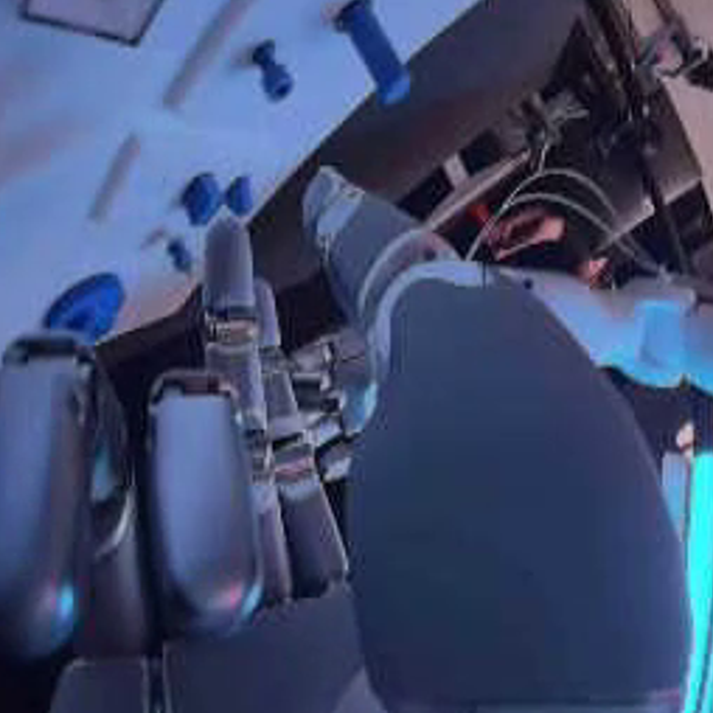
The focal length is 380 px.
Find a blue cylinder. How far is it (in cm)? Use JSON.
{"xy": [357, 21], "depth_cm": 15.0}
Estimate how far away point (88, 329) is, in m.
0.224
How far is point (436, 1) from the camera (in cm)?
19.1
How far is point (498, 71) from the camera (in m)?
0.374
